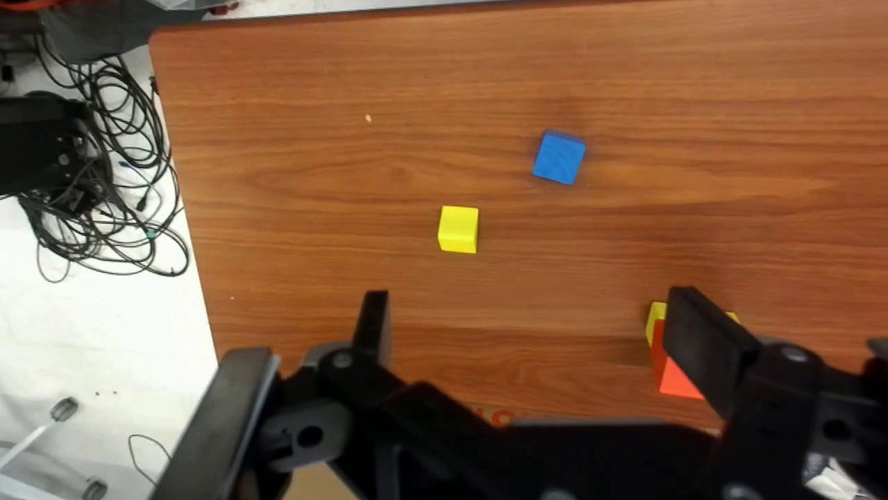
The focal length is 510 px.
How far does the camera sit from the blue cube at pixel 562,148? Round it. 36 centimetres
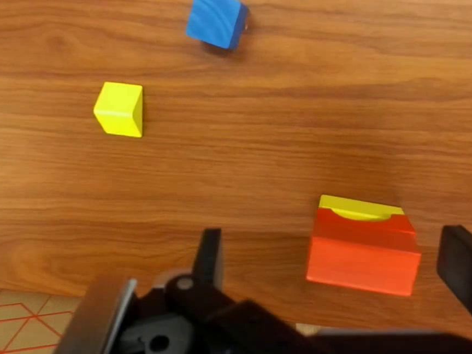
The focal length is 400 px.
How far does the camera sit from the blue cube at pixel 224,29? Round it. 26 centimetres
